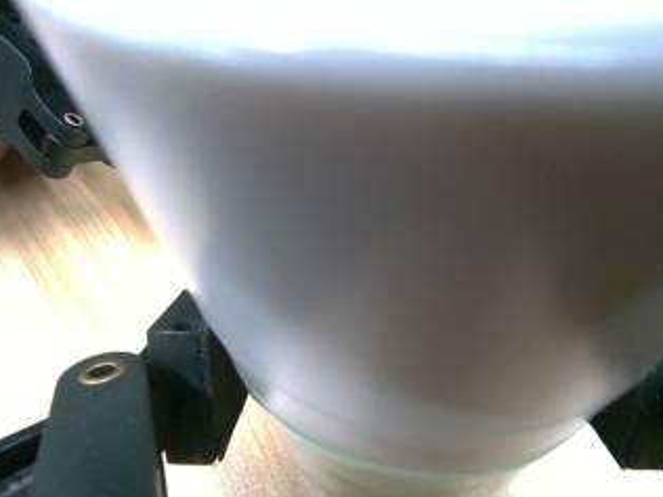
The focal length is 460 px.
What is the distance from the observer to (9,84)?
0.099 m

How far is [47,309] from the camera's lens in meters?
0.121

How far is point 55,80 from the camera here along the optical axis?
0.100m

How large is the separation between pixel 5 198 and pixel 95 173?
2.8 centimetres

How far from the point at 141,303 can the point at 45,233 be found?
5.1cm

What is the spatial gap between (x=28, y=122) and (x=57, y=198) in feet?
0.157

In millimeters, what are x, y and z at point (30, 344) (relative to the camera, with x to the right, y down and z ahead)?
(-73, 23, 115)

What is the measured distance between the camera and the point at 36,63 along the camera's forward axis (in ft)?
0.320

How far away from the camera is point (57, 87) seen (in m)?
0.100

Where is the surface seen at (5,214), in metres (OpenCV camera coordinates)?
(-0.097, -0.010, 0.142)

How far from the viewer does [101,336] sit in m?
0.102

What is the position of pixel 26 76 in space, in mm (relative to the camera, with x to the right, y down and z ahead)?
(-62, -35, 97)

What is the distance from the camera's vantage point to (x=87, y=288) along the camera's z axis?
0.124 metres

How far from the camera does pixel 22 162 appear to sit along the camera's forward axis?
15.8 cm

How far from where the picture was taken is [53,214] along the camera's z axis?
0.141 meters
